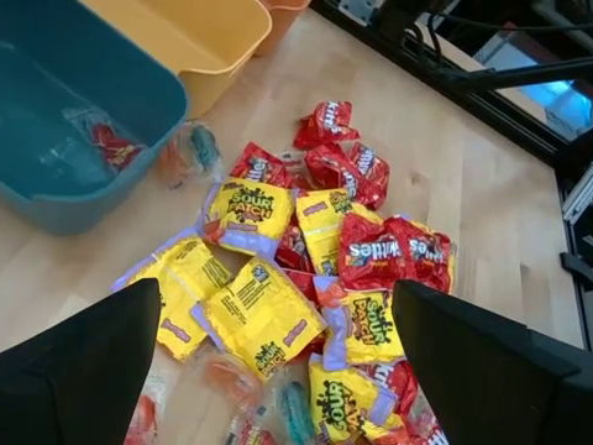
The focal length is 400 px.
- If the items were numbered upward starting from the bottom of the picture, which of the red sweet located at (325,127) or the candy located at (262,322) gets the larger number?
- the red sweet
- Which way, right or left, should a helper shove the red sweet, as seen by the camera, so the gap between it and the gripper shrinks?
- left
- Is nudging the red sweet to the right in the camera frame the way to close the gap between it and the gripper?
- no
